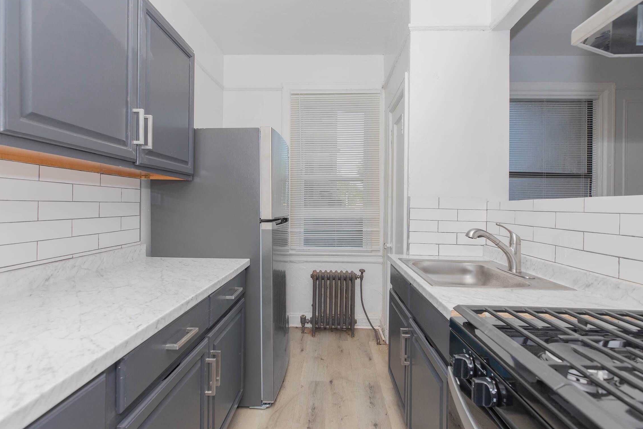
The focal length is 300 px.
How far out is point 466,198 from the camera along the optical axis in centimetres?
205

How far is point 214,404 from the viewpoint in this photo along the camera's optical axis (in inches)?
52.3

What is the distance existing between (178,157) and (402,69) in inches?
68.8

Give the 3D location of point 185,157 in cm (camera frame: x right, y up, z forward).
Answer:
(-79, 33, 173)

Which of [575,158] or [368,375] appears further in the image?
[575,158]

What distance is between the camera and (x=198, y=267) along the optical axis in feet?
5.28

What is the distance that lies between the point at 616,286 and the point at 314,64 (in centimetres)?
296

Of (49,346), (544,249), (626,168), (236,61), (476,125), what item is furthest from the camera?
(236,61)

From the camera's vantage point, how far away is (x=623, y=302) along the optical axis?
102 centimetres

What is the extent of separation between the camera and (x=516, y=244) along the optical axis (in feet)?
5.00

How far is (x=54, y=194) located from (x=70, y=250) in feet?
0.86

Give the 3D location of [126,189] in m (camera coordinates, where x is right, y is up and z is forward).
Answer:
(-1.13, 0.14, 1.73)

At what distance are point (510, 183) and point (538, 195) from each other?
25 cm

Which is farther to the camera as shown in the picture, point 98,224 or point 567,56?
point 567,56

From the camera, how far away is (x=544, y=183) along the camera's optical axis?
2.71 m

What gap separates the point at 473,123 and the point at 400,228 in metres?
0.91

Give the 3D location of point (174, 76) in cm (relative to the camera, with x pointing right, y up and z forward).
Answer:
(-79, 74, 160)

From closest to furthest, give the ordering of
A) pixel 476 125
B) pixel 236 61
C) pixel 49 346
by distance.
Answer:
pixel 49 346 < pixel 476 125 < pixel 236 61

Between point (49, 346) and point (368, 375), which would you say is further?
point (368, 375)

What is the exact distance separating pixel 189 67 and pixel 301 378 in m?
2.23

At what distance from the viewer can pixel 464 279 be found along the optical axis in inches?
69.9

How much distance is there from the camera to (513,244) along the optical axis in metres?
1.54

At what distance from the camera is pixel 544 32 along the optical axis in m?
2.47
